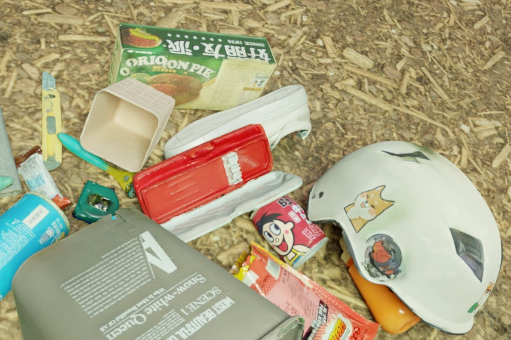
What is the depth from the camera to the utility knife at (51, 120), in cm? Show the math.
Edge pixels: (51, 75), (51, 170)
Real size across the line of sight ≈ 13.4 cm
Size in pixels = 170 − 75 = 95 px
Focal length ≈ 550 px
Depth = focal length × real size ÷ size in pixels = 550 × 13.4 ÷ 95 = 77.6 cm
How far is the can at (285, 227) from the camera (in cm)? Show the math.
Edge pixels: (265, 205), (312, 256)
Real size across the line of sight ≈ 9.6 cm
Size in pixels = √((312 − 265)² + (256 − 205)²) = 69 px
Depth = focal length × real size ÷ size in pixels = 550 × 9.6 ÷ 69 = 76.5 cm
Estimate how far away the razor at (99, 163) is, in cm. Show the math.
Edge pixels: (58, 133), (134, 193)
Real size across the line of sight ≈ 13.2 cm
Size in pixels = √((134 − 58)² + (193 − 133)²) = 97 px
Depth = focal length × real size ÷ size in pixels = 550 × 13.2 ÷ 97 = 74.8 cm
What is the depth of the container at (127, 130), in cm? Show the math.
Edge pixels: (145, 83), (108, 162)
Real size across the line of sight ≈ 11.8 cm
Size in pixels = √((145 − 108)² + (162 − 83)²) = 87 px
Depth = focal length × real size ÷ size in pixels = 550 × 11.8 ÷ 87 = 74.6 cm
